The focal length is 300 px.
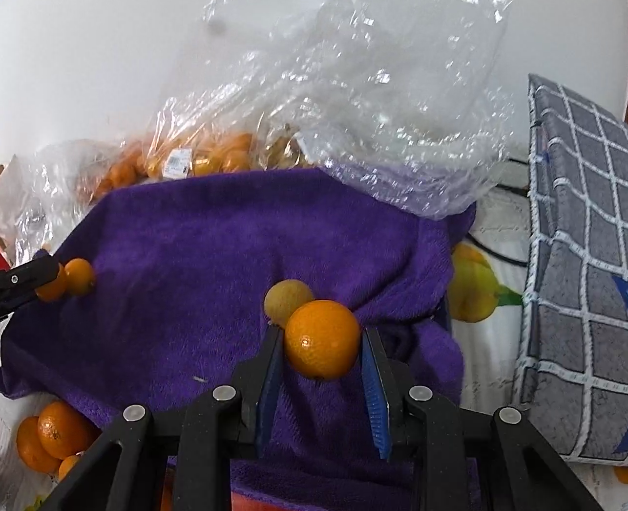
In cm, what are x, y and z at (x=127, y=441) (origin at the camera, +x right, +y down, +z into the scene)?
(-4.6, 4.5, 5.3)

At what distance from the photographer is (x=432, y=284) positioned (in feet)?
0.446

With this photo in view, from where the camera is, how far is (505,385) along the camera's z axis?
0.121m

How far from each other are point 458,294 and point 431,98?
0.140 metres

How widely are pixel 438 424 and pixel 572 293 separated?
0.136 metres

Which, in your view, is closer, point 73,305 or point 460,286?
point 460,286

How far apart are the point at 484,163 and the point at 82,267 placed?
32.0cm

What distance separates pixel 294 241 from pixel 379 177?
2.93 inches

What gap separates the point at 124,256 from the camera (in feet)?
0.795

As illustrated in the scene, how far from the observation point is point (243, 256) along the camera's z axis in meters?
0.214

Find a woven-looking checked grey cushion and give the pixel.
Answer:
(610,219)

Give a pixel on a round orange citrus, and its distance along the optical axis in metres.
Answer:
(323, 339), 0.108 metres

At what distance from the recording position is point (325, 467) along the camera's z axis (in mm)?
102

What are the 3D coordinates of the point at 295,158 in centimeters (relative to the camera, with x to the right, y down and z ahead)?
(-1.7, -8.7, 26.0)

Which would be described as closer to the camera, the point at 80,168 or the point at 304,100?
the point at 304,100

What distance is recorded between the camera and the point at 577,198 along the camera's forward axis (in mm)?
141

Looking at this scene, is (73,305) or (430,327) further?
(73,305)

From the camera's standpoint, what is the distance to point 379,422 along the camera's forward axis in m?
0.074

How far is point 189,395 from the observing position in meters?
0.141
